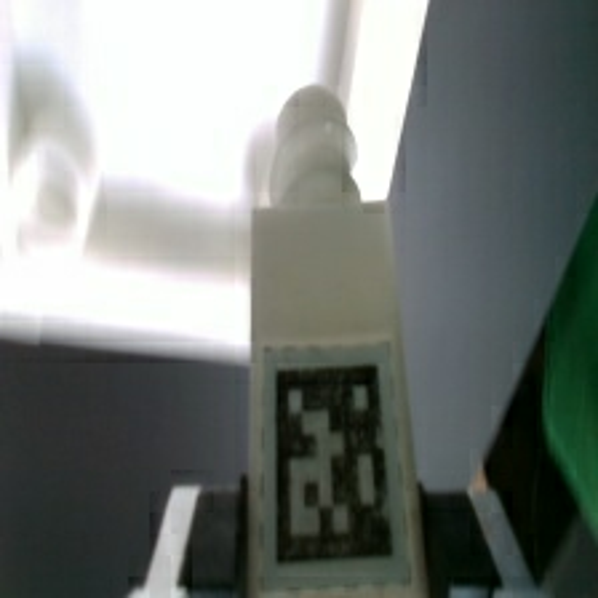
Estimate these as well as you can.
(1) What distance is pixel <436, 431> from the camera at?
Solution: It's 32.9 cm away.
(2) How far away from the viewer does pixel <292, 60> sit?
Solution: The depth is 21.1 cm.
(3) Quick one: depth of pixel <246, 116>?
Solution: Close to 21.8 cm.
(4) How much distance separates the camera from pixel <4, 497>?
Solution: 30.1 cm from the camera.
